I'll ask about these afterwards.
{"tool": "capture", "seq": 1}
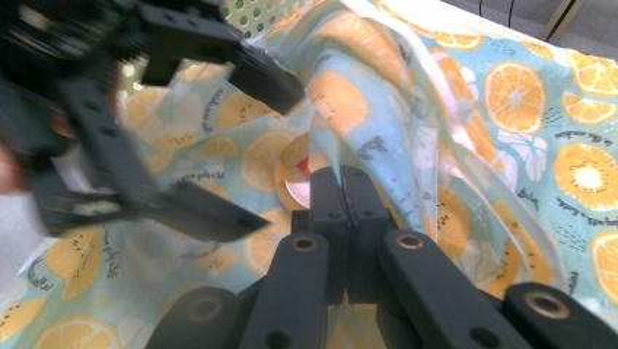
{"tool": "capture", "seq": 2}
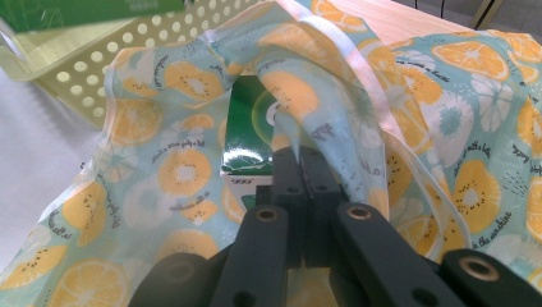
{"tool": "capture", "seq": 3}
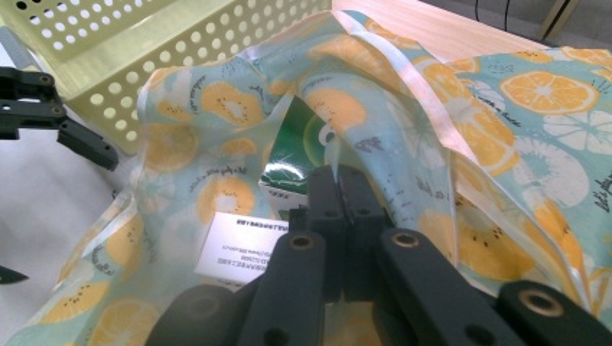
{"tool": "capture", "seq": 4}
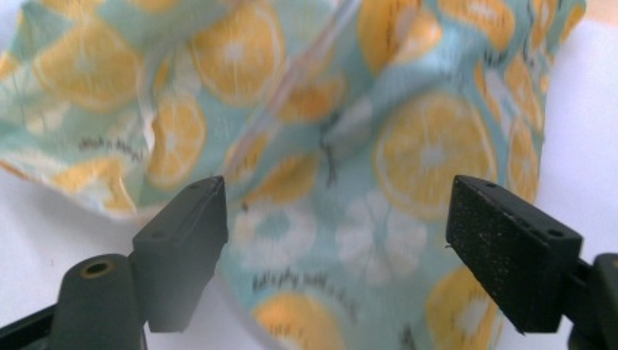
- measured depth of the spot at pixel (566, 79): 23.9 centimetres
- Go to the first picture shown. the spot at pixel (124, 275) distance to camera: 20.4 centimetres
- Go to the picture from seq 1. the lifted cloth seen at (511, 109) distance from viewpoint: 21.9 centimetres
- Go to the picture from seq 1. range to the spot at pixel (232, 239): 13.0 centimetres
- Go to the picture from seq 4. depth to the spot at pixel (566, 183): 19.4 centimetres
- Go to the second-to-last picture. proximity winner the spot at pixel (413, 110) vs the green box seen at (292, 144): the spot at pixel (413, 110)
